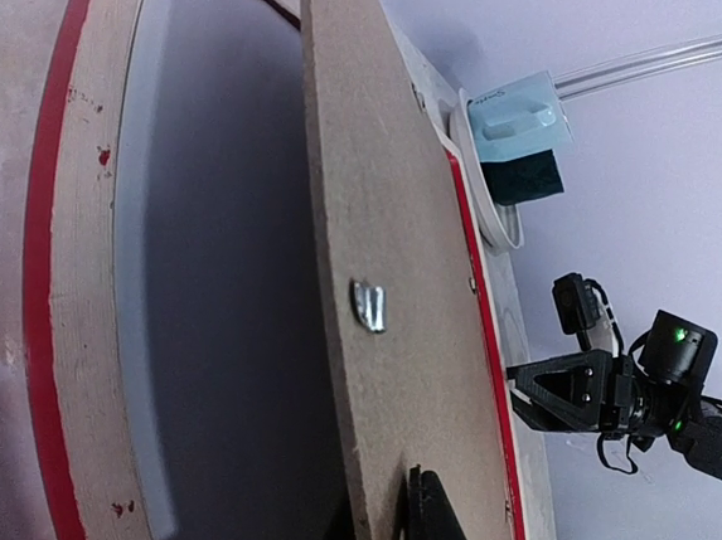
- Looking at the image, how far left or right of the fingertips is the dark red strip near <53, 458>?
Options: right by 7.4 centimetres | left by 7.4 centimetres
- left by 7.4 centimetres
